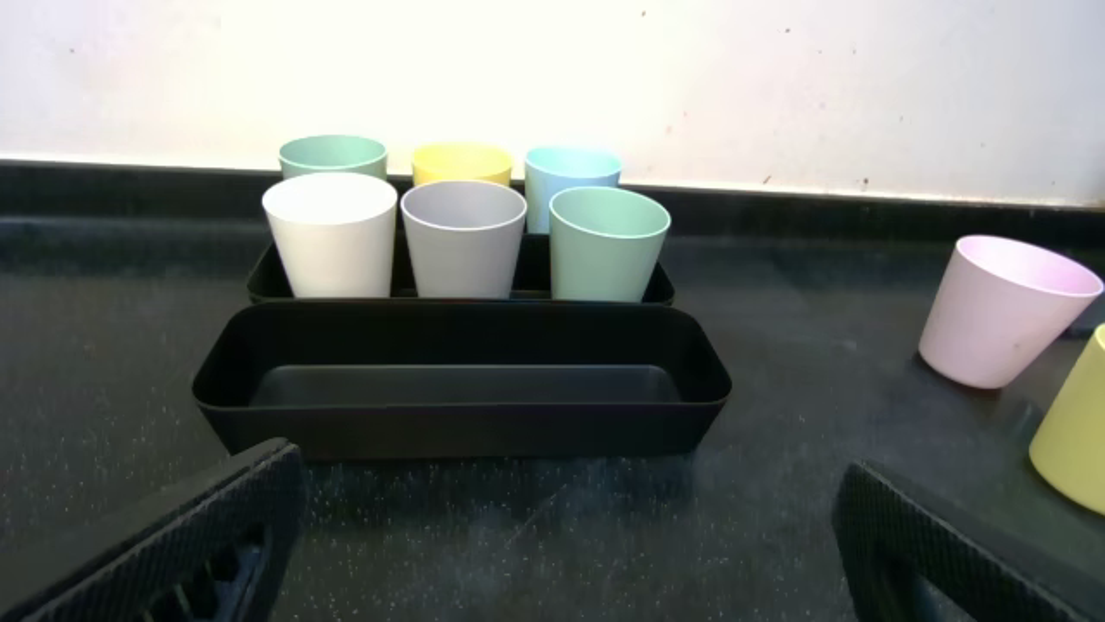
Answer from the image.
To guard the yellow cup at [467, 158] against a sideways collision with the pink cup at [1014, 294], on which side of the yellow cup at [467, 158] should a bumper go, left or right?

right

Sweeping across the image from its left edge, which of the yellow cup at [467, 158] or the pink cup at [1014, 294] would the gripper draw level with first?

the yellow cup

